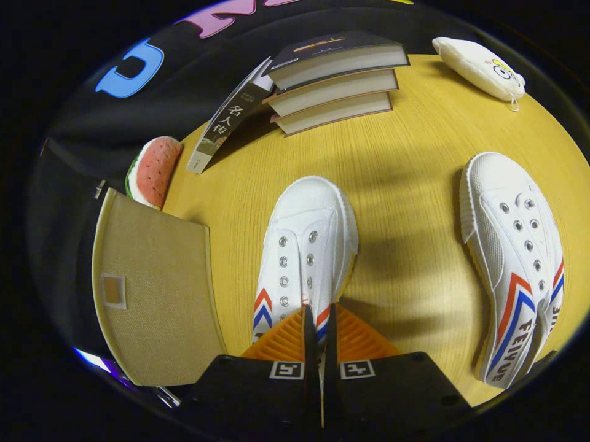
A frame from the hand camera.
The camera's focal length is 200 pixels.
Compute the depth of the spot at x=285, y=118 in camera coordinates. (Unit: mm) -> The camera is 251 millimetres from the spot at x=285, y=118.
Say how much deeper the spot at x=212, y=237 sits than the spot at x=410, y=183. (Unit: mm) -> My estimate is 128 millimetres.
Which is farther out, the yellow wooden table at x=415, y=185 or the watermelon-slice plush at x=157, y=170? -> That's the watermelon-slice plush.
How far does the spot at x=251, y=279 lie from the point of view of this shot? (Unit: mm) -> 227 millimetres, roughly.
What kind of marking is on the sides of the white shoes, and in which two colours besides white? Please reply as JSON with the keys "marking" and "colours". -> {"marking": "stripes", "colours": ["red", "blue"]}
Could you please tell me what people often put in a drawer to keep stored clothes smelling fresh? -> A lavender sachet
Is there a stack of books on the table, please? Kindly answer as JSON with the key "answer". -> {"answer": "yes"}
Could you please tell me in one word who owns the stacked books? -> Unknown
